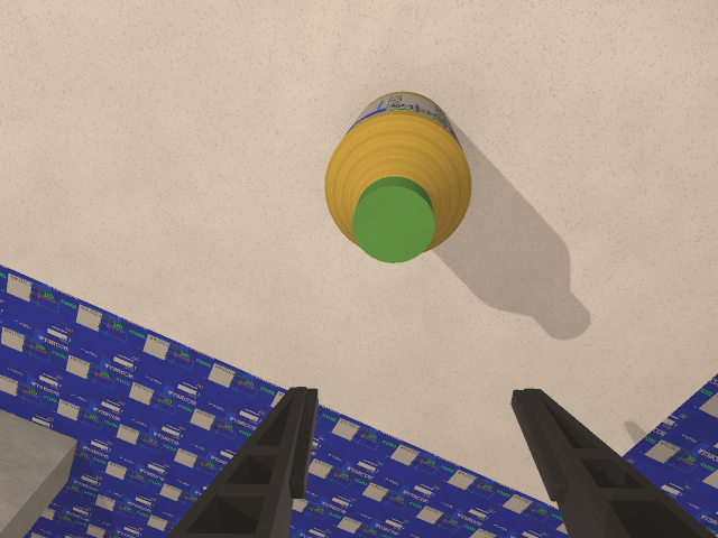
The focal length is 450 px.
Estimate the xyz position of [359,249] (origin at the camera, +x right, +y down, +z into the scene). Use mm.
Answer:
(0, -14, 328)

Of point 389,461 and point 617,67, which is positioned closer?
point 617,67

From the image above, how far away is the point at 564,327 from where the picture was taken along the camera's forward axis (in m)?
0.339

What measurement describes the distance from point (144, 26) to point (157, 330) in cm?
22.9

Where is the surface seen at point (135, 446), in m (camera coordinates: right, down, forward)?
(-0.730, 0.580, 1.475)

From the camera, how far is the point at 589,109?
0.271 m

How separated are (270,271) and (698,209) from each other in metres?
0.293

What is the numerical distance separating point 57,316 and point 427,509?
1260 mm

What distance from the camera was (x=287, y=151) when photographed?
0.302m

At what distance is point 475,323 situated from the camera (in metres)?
0.346

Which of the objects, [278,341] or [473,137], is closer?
[473,137]

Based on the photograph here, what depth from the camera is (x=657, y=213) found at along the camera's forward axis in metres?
0.294

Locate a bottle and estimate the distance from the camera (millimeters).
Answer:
(397, 169), 175 millimeters

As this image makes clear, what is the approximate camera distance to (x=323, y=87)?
0.924ft

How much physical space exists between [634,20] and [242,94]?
0.230m

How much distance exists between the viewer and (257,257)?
34.0 cm

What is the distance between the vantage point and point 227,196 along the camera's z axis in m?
0.321
